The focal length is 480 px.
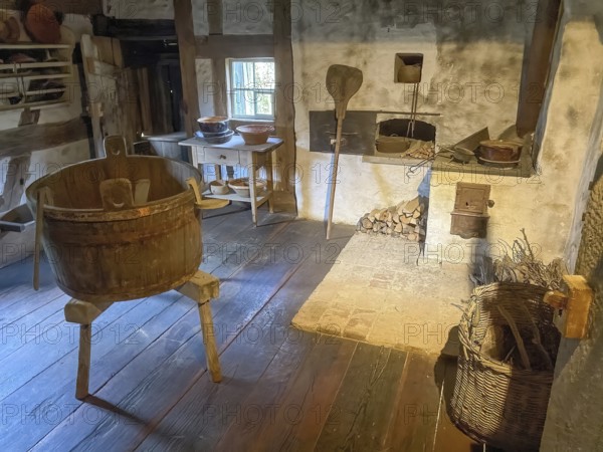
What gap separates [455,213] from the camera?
3.41m

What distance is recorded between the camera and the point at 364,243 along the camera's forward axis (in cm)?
392

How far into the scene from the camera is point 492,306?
7.45 feet

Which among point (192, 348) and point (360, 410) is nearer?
point (360, 410)

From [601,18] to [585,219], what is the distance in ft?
6.97

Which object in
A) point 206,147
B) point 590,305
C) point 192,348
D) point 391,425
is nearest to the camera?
point 590,305

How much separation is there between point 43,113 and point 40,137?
0.20m

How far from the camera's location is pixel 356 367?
250 cm

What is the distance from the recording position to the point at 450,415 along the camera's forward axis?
2.17 m

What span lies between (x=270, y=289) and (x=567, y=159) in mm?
2105

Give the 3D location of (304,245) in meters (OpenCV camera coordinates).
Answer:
(0.02, 0.16, 3.95)

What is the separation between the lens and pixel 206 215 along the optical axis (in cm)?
466

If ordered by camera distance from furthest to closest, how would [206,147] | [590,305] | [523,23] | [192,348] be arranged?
[206,147] > [523,23] > [192,348] > [590,305]

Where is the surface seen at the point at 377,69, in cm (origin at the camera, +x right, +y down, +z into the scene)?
(60, -124, 383)

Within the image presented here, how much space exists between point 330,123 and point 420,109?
0.75m

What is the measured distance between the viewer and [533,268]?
296 cm

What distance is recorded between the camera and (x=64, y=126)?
163 inches

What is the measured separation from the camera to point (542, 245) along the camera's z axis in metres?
3.34

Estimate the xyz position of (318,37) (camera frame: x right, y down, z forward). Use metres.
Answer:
(0.13, -1.53, 3.91)

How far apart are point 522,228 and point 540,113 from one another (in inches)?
33.1

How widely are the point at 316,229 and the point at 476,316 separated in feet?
7.39

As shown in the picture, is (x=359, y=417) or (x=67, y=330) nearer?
(x=359, y=417)

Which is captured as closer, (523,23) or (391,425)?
(391,425)
